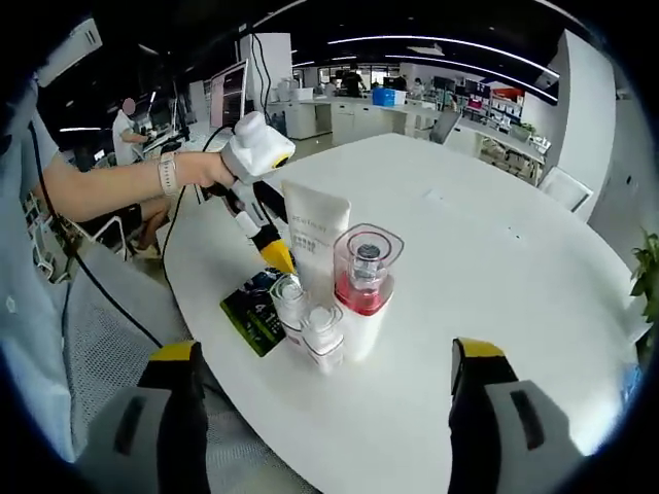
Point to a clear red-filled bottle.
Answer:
[362,280]

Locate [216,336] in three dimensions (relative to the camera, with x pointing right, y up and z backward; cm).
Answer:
(-14.9, -12.1, -24.8)

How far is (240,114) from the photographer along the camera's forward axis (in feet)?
1.641

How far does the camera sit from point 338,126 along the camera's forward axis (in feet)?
9.043

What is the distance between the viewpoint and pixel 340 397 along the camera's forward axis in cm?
19.2

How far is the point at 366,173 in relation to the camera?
59.8 centimetres

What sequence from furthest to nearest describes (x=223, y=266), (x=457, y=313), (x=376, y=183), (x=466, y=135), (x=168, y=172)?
(x=466, y=135), (x=376, y=183), (x=223, y=266), (x=457, y=313), (x=168, y=172)

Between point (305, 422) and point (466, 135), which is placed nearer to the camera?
point (305, 422)

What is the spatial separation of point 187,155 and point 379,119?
2651 mm

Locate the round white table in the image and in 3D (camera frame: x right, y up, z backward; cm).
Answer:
[494, 278], at (29.1, -5.5, -29.2)

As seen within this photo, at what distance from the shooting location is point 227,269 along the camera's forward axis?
34.1 cm

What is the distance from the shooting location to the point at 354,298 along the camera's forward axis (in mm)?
143

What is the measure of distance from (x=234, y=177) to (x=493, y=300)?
1.363 feet

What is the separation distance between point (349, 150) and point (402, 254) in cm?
56.6

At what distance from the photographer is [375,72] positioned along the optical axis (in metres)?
4.101

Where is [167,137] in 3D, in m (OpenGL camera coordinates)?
(-1.059, 0.726, -1.008)

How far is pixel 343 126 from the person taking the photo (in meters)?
2.700

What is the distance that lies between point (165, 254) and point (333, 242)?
423mm

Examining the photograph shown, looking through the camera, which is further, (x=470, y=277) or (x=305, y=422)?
(x=470, y=277)

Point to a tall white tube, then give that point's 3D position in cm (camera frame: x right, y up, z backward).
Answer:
[314, 242], at (-0.9, 0.3, -15.9)
